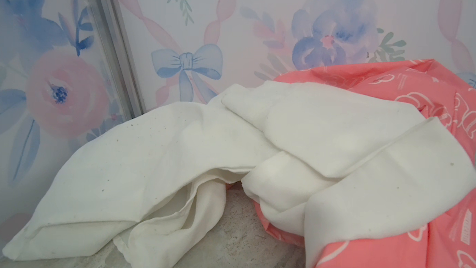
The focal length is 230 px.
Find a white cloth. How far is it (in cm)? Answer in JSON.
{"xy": [352, 169], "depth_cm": 17.0}
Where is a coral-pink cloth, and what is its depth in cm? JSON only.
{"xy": [458, 266], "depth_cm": 14.7}
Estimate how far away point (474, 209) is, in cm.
16.6
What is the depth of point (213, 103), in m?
0.283
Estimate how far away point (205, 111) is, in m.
0.262
